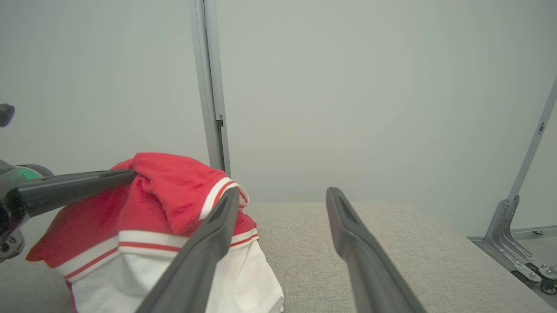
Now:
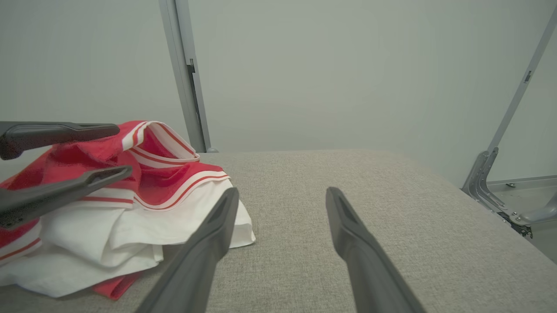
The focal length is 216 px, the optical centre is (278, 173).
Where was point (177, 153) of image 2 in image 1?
hidden
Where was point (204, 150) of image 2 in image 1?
hidden
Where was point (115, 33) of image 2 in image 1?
[155, 93]
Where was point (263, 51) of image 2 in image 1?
[284, 108]
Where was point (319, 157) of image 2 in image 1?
hidden
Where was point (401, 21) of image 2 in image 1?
[411, 81]
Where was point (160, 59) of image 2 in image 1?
[192, 115]
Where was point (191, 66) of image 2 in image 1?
[220, 121]
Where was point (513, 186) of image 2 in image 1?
[541, 233]
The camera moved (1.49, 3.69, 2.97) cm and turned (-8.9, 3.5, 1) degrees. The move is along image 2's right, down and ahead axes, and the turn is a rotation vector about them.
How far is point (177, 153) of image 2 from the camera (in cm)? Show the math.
Same point in image 1: hidden, so can't triangulate
Depth by eye ≈ 24.2 cm
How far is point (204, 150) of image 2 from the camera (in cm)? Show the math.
Same point in image 1: hidden, so can't triangulate
Depth by eye ≈ 72.6 cm
